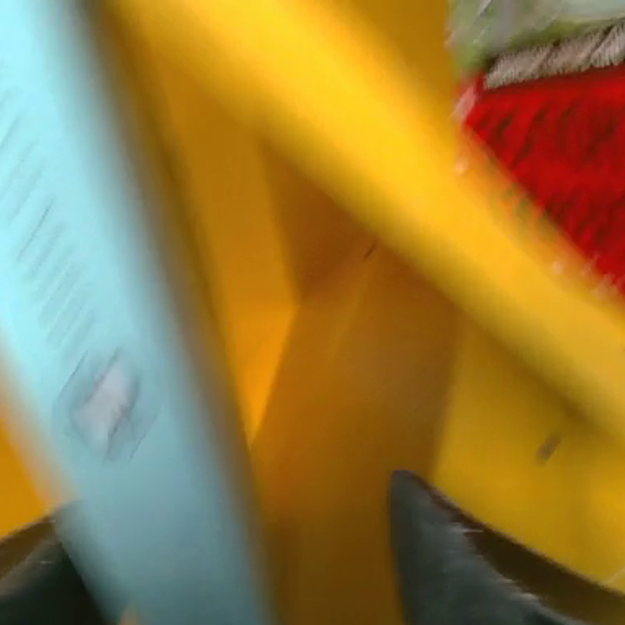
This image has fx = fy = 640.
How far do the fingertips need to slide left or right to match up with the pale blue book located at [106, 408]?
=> 0.016 metres to the left
